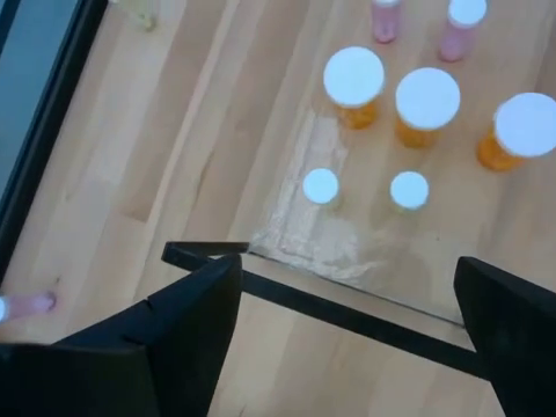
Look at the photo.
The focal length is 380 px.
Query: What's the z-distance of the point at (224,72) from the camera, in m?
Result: 0.425
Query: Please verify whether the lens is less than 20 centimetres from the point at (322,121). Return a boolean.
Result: false
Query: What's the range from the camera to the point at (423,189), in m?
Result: 0.258
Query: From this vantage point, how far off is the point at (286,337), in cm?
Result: 37.3
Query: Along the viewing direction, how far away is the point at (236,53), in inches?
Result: 16.7
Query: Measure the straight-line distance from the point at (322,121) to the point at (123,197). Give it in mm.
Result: 241
